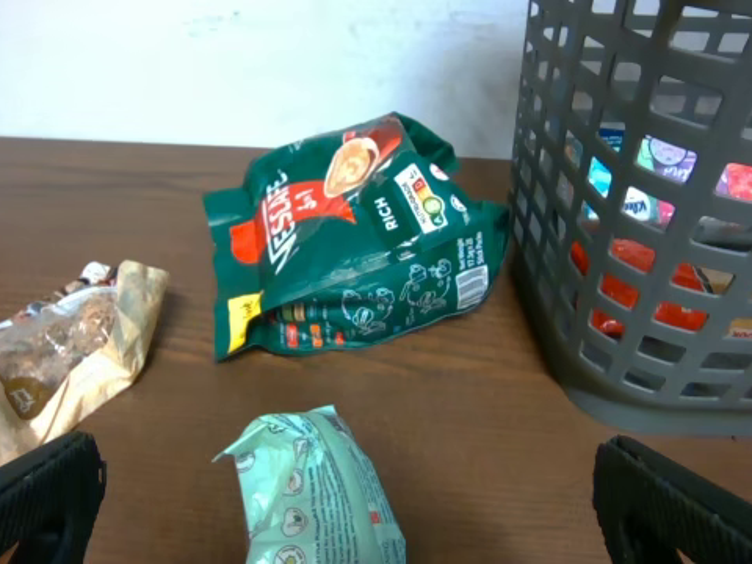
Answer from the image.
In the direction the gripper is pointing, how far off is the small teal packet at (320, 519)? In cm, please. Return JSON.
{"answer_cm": 6.9}
